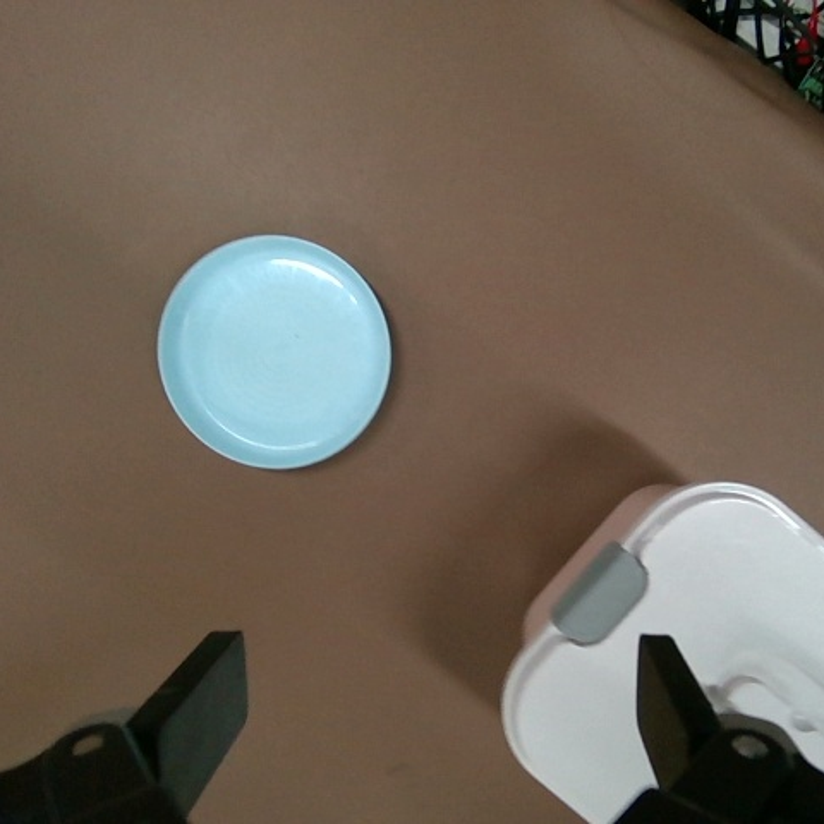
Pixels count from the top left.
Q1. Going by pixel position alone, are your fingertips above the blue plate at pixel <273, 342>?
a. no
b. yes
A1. a. no

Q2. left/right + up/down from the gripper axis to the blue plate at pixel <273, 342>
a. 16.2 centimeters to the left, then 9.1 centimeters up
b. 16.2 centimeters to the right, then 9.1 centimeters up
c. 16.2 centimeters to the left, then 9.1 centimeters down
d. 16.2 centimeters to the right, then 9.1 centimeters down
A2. a. 16.2 centimeters to the left, then 9.1 centimeters up

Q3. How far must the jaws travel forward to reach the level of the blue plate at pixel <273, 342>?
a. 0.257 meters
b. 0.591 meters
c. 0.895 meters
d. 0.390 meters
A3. d. 0.390 meters

